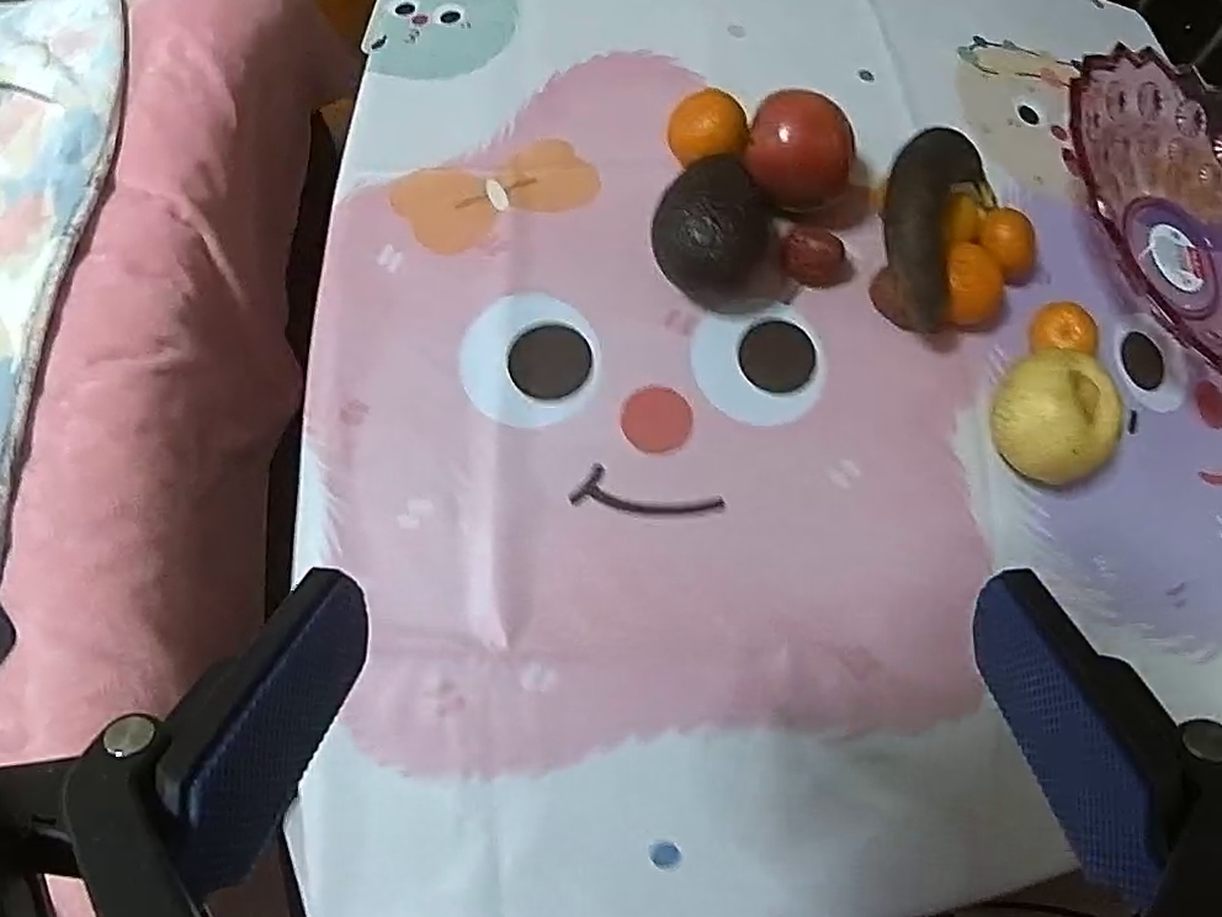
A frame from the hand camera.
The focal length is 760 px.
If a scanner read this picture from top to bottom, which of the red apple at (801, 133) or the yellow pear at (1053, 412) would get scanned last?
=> The yellow pear
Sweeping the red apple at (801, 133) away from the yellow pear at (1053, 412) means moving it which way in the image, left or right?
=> Left
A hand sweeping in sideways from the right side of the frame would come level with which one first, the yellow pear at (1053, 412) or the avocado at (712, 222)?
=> The yellow pear
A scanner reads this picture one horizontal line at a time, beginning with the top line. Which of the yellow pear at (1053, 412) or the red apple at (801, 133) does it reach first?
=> The red apple
